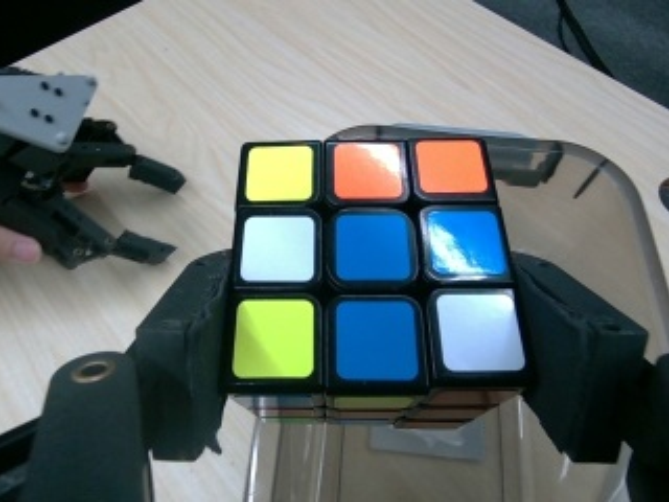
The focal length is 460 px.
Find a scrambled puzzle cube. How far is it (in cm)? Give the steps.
Position in the image: (375, 275)
Edge pixels: (230, 288), (514, 281)
Span in the image = √((514 − 230)² + (288 − 281)²) = 284 px
Real span ≈ 5.4 cm
Distance from the camera = focal length × real span ÷ span in the image = 460 × 5.4 ÷ 284 = 8.7 cm
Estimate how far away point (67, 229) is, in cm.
29.5
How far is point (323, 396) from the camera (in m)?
0.081
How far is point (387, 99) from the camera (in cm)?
43.2
